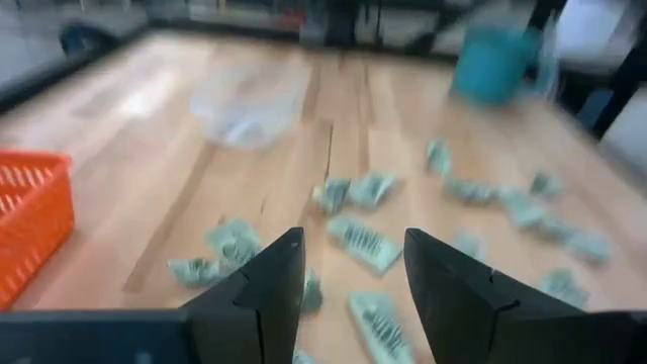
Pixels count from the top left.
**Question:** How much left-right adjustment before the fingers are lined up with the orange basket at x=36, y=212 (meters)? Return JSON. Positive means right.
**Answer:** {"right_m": -0.192}

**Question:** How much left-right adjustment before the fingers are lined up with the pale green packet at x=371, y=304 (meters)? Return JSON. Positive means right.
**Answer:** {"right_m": 0.019}

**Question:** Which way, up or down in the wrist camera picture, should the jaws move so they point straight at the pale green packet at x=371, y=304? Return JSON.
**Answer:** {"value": "down"}

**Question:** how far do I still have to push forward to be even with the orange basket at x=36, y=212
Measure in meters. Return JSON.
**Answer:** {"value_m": 0.088}

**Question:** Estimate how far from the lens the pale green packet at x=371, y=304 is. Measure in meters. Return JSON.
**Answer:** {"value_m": 0.213}

